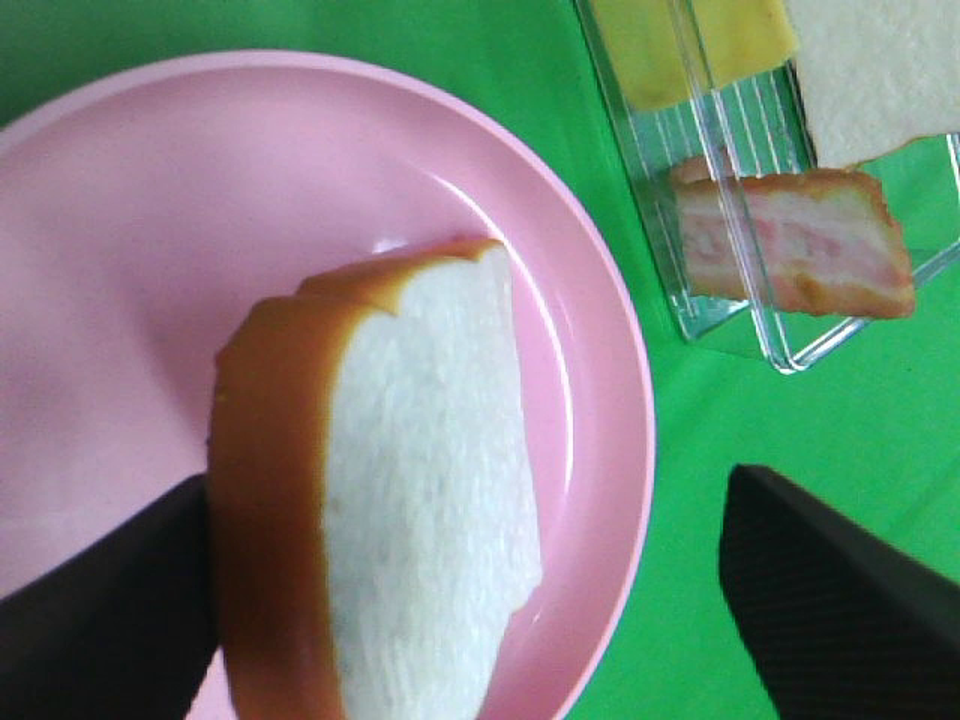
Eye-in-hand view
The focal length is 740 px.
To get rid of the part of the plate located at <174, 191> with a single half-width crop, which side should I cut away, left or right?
Left
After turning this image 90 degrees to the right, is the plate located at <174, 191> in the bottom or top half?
Top
